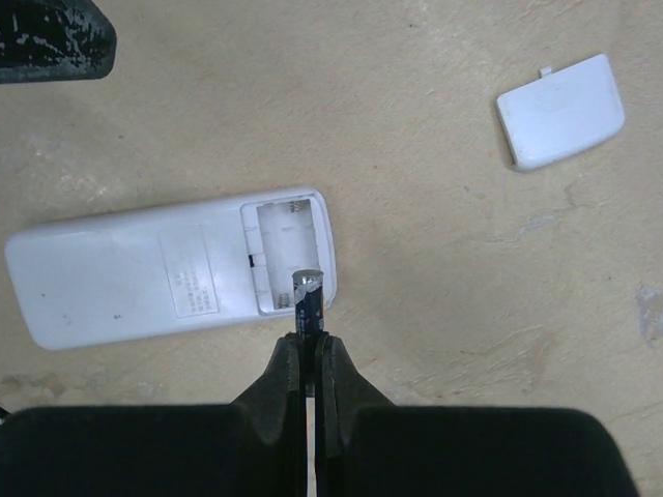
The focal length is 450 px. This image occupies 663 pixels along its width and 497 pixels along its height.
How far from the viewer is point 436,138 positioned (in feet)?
0.641

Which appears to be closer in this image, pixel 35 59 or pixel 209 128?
pixel 35 59

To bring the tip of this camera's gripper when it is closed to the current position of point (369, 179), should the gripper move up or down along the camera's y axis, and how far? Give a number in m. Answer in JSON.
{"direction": "up", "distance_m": 0.058}

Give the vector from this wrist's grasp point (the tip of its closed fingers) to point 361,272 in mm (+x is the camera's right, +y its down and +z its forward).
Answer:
(19, -17, 60)

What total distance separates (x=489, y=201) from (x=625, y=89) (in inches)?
2.91

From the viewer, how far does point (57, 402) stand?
212 mm

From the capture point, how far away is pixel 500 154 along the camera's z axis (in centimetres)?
19.9

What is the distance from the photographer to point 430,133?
0.195 metres

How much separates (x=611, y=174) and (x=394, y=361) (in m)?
0.131

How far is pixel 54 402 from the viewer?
0.211m

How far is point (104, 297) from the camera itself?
0.182 m

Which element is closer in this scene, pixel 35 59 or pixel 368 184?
pixel 35 59

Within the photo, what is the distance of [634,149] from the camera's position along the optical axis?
0.667 ft

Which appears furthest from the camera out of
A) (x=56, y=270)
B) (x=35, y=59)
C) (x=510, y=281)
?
(x=510, y=281)

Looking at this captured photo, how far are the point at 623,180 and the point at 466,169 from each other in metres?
0.073

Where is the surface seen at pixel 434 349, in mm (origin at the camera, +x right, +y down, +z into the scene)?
(50, 49, 219)

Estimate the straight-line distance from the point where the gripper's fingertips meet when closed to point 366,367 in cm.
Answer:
8.0

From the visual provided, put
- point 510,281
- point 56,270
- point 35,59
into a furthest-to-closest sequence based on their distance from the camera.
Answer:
point 510,281, point 56,270, point 35,59

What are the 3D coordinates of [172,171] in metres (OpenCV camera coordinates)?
(-0.068, -0.033, 0.190)

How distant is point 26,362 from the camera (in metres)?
0.206

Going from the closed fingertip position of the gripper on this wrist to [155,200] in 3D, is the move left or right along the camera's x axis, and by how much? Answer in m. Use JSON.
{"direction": "left", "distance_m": 0.070}

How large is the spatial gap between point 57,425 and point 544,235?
0.702 feet

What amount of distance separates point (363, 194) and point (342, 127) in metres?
0.030

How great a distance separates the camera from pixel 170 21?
0.177 metres

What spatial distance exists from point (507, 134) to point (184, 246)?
0.143 meters

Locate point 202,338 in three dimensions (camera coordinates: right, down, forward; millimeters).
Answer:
(-61, 42, 209)

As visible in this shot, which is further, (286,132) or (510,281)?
(510,281)
